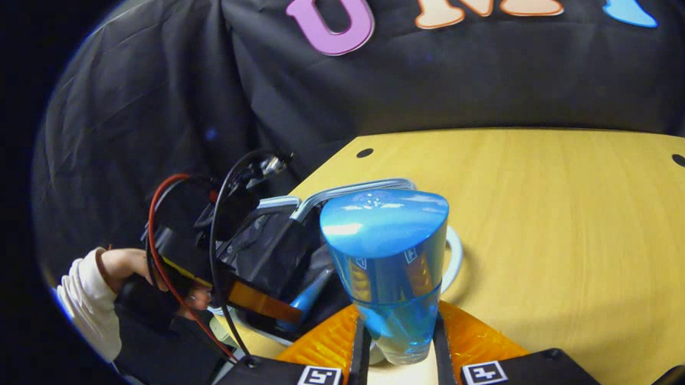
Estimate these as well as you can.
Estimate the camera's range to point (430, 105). Roughly 63.6 cm
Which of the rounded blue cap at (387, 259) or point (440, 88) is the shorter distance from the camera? The rounded blue cap at (387, 259)
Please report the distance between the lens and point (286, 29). Roughly 70.4 cm
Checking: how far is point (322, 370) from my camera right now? Roughly 6.7 cm
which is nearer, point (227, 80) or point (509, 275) Point (509, 275)
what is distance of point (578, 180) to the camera Roughly 29.2 cm
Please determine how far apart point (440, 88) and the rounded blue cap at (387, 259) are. Roughly 66.6 cm
